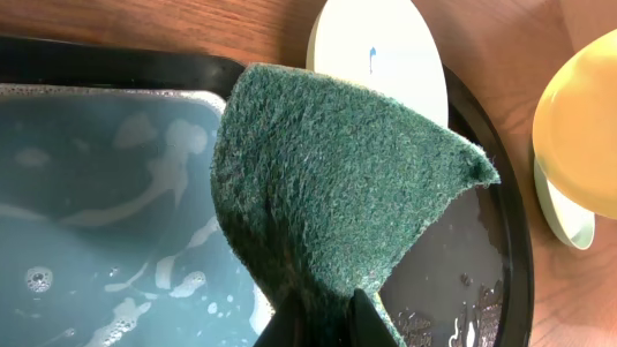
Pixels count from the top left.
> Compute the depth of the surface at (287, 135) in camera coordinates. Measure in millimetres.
89 mm
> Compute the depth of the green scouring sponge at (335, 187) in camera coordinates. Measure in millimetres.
88 mm
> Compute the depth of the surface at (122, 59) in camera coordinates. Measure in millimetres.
199 mm
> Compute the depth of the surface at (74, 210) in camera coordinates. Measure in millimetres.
187 mm
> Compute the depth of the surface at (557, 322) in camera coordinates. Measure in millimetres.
489 mm
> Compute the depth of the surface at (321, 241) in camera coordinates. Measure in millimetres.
86 mm
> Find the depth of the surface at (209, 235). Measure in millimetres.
223 mm
